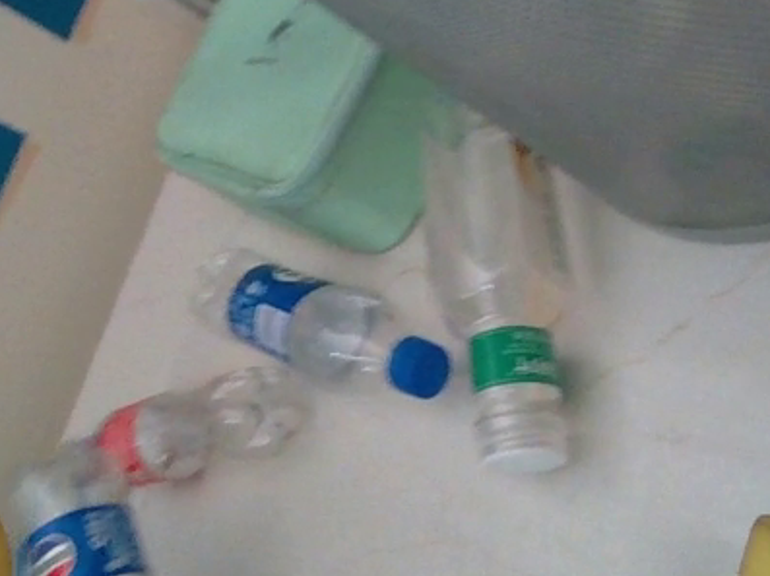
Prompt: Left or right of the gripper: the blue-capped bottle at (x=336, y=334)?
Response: left

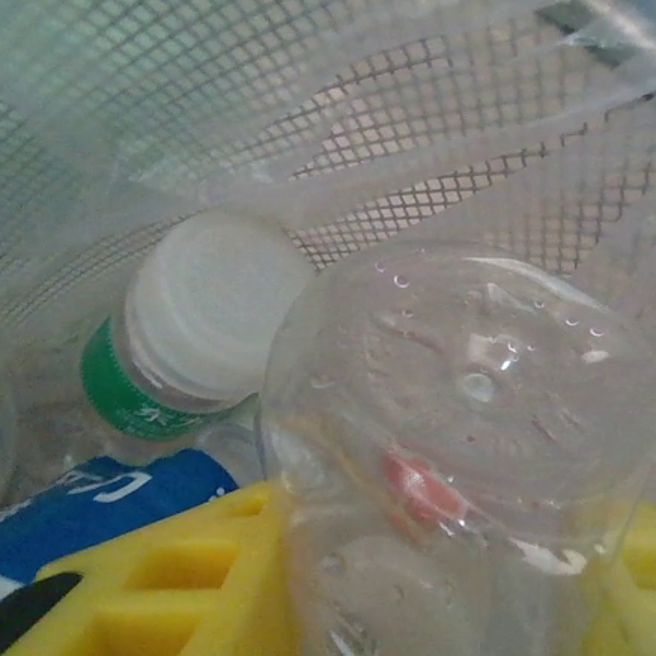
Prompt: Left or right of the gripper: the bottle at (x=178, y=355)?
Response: left

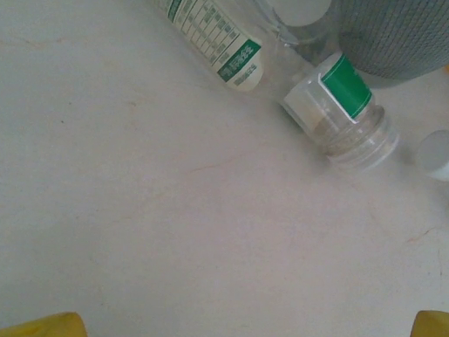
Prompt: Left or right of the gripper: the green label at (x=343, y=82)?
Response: right

